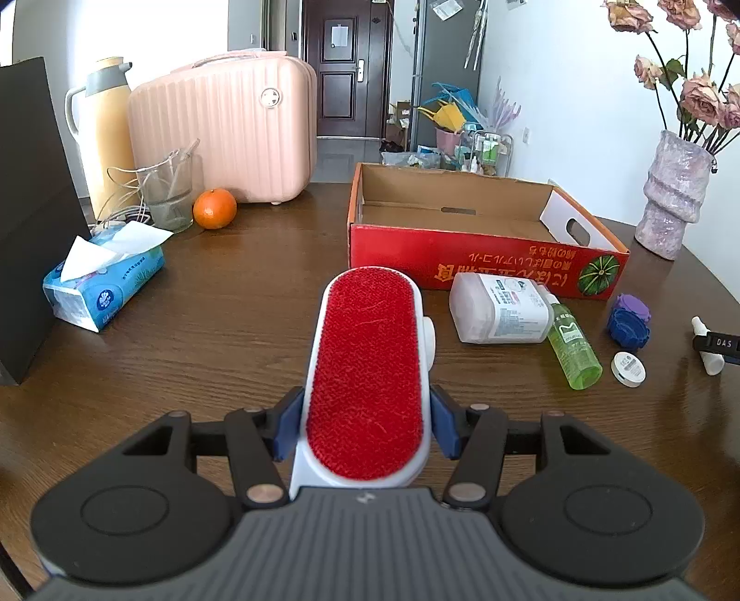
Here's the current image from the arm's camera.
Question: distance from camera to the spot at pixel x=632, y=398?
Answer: Roughly 24.6 centimetres.

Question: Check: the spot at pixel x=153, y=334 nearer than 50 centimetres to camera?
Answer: Yes.

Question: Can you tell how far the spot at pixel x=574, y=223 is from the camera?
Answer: The spot at pixel x=574, y=223 sits about 43.9 centimetres away.

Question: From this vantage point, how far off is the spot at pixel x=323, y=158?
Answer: Its depth is about 354.3 centimetres.

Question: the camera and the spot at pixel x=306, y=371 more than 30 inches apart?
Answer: No.

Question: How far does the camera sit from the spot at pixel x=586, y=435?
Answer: Maybe 7.6 centimetres.

